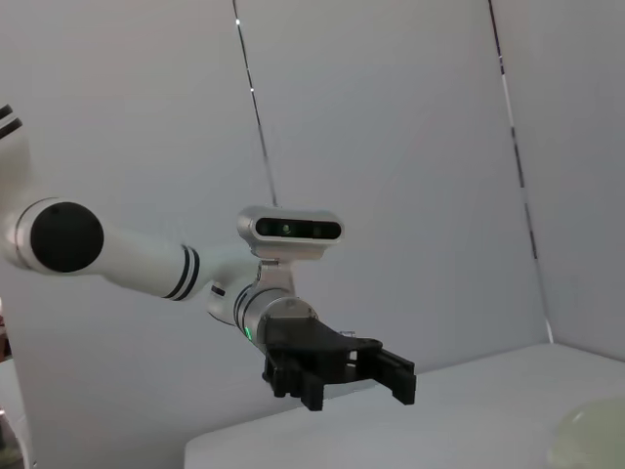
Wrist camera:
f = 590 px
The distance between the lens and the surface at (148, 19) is 882 mm.
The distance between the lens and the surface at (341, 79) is 930 mm.
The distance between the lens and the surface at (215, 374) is 897 mm.
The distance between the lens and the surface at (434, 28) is 948 mm.
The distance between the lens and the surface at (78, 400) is 866 mm.
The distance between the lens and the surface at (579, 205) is 844 mm.
